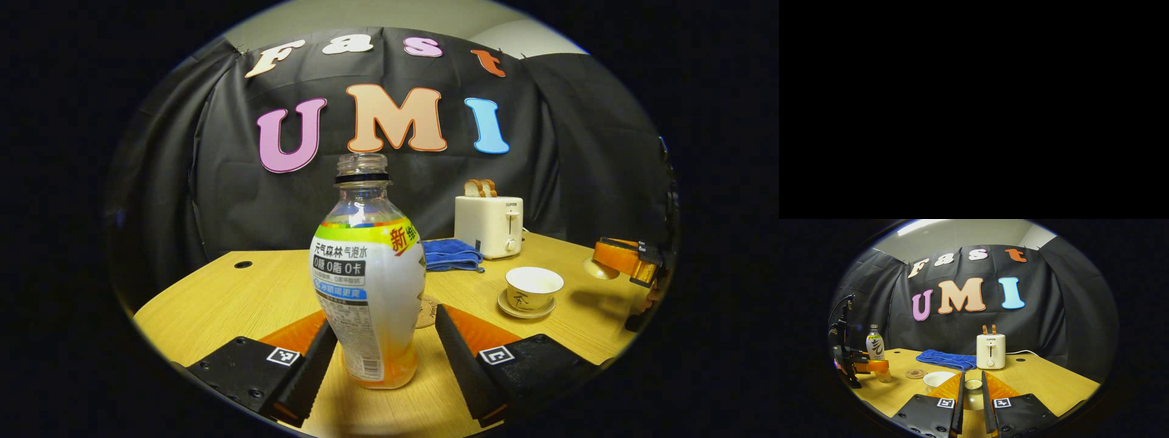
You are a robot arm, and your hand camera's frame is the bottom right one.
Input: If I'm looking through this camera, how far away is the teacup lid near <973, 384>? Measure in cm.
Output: The camera is 11.7 cm from the teacup lid near <973, 384>.
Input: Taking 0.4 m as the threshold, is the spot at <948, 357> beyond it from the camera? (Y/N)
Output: Y
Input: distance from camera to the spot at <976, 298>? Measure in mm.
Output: 798 mm from the camera.
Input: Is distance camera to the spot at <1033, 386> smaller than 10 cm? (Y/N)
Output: N
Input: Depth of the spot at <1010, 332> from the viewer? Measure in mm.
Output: It's 726 mm away.
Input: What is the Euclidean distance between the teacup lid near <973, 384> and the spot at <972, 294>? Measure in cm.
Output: About 81.8 cm.
